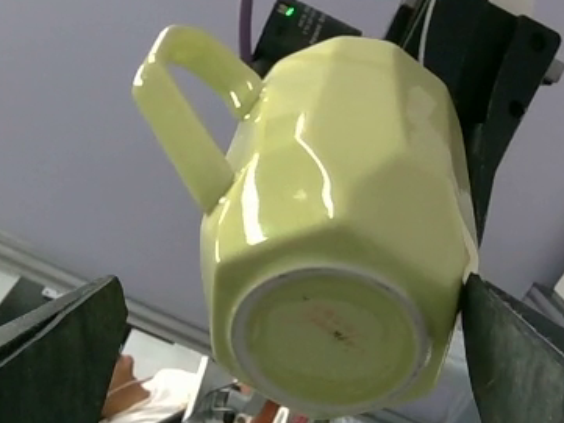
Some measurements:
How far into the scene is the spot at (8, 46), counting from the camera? Somewhere near 83.4 centimeters.
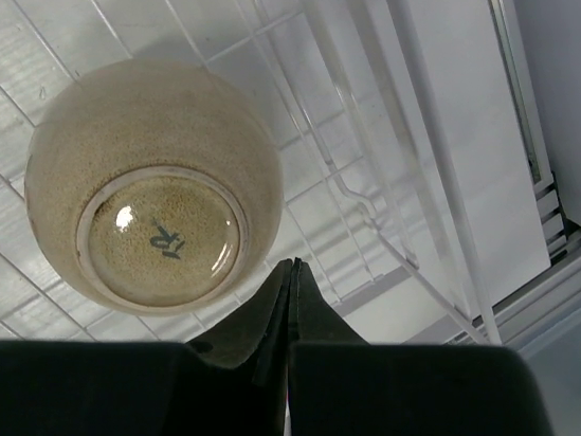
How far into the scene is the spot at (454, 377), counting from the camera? Somewhere near 3.2 centimeters.
